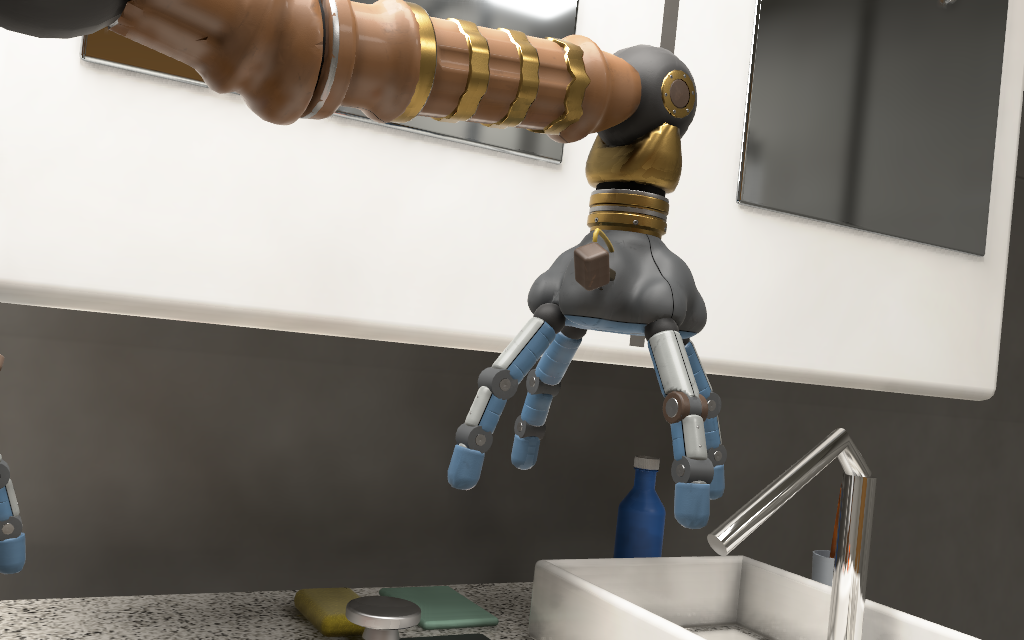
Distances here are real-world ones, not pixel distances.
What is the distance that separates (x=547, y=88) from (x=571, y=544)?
4.049 feet

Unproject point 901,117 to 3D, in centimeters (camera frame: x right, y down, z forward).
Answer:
(50.5, -26.2, 122.5)

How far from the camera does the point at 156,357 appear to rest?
136.2 cm

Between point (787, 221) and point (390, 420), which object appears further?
point (390, 420)

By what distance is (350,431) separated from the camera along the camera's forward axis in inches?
59.36

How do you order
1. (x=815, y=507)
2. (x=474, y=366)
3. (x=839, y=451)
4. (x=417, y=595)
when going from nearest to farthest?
(x=839, y=451) < (x=417, y=595) < (x=474, y=366) < (x=815, y=507)

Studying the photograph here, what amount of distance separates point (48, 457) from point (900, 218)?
46.78 inches

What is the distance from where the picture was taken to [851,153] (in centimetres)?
118.2

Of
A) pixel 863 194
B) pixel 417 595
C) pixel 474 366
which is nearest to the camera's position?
pixel 863 194

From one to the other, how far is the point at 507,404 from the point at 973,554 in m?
1.358

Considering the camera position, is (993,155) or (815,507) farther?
(815,507)

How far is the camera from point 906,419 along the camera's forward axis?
2.152 metres

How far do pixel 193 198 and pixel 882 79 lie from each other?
86.9 centimetres

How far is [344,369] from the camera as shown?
150.0 centimetres

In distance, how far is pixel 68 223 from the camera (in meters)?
0.758

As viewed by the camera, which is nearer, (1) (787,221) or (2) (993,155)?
(1) (787,221)

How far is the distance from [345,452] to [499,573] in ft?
1.196

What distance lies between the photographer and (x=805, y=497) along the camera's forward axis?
6.572 feet

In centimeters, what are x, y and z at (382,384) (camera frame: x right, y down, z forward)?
(-21.0, 10.5, 153.2)

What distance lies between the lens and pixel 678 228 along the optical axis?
1.059m

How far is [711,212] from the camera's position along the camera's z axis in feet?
3.548

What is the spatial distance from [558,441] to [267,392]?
535 millimetres

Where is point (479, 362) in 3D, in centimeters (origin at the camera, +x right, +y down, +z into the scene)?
(-5.6, 7.3, 161.7)
